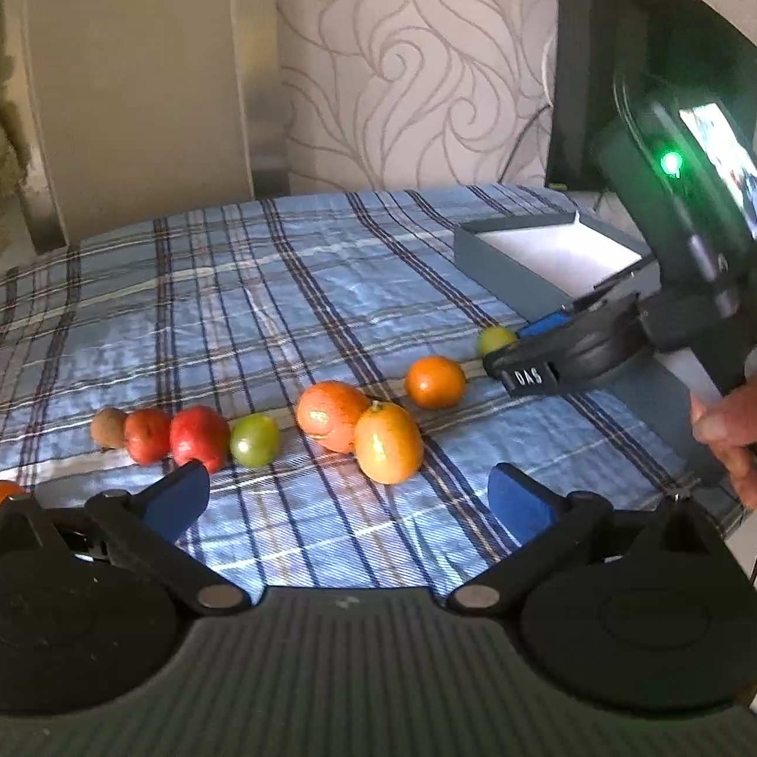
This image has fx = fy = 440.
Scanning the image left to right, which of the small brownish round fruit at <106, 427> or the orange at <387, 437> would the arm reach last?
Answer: the orange
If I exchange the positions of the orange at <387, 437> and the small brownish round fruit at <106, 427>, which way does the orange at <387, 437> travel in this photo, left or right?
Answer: left
